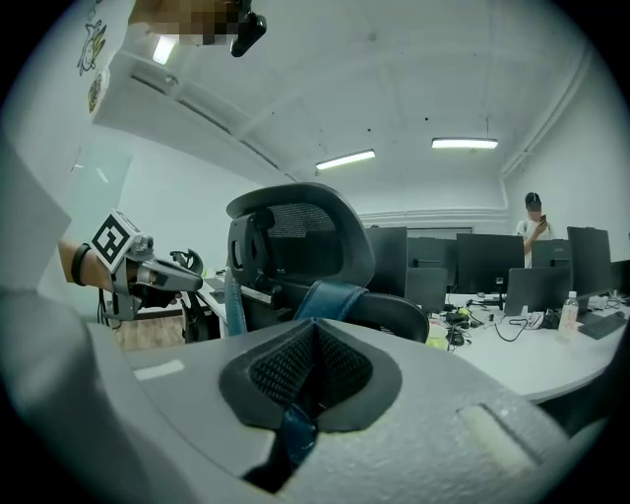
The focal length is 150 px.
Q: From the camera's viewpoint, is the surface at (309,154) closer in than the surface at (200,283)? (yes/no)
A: No
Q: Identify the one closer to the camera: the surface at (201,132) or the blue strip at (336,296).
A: The blue strip at (336,296)
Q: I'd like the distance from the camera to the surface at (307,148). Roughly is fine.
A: 111 in
